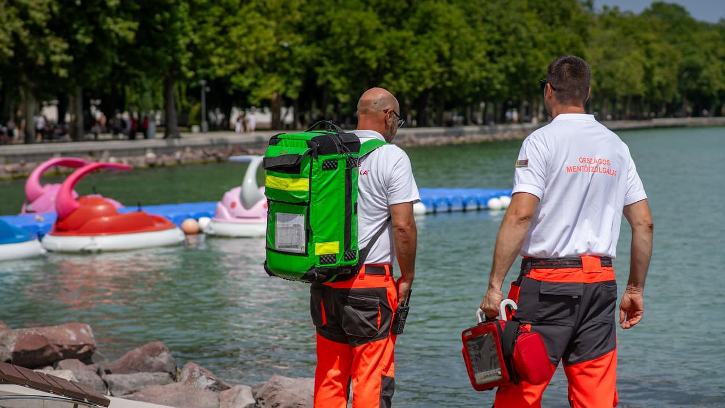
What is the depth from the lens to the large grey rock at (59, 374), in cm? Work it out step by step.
Edge pixels: (35, 369), (78, 381)
Physical size across the line of sight ≈ 36.0 cm
Apparent size = √((78 − 35)² + (381 − 369)²) = 45 px
Focal length ≈ 980 px
Depth = focal length × physical size / apparent size = 980 × 36.0 / 45 = 784.0 cm
